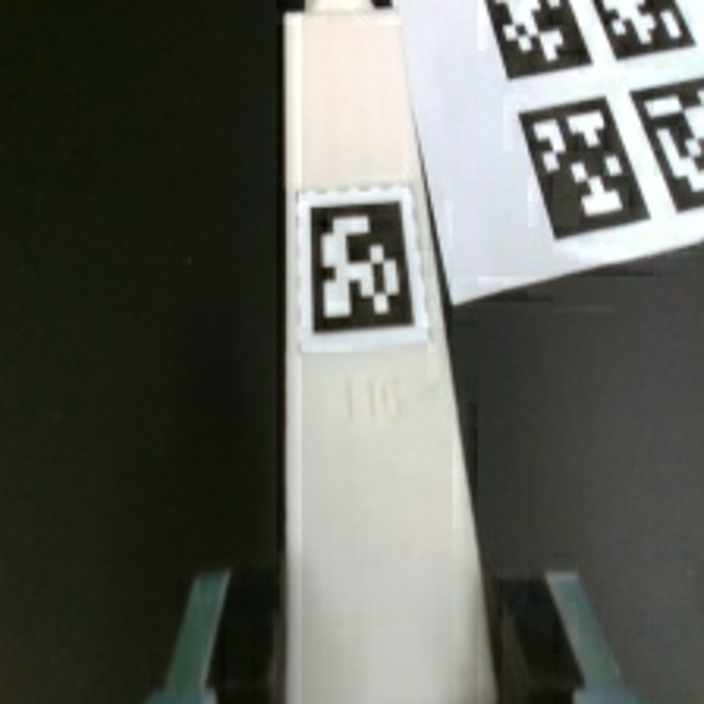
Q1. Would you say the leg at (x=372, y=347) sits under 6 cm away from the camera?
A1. no

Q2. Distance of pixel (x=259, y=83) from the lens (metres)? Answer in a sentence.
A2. Pixel (x=259, y=83) lies at roughly 0.258 m from the camera.

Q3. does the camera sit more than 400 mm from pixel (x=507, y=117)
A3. no

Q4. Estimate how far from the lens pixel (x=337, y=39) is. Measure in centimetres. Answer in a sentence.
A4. The camera is separated from pixel (x=337, y=39) by 12.9 cm.

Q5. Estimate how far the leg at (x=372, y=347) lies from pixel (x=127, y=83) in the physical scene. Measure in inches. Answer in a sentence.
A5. distance from pixel (x=127, y=83) to the leg at (x=372, y=347) is roughly 8.4 in

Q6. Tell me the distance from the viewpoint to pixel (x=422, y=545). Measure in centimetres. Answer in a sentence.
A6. Looking through the camera, pixel (x=422, y=545) is about 8.6 cm away.

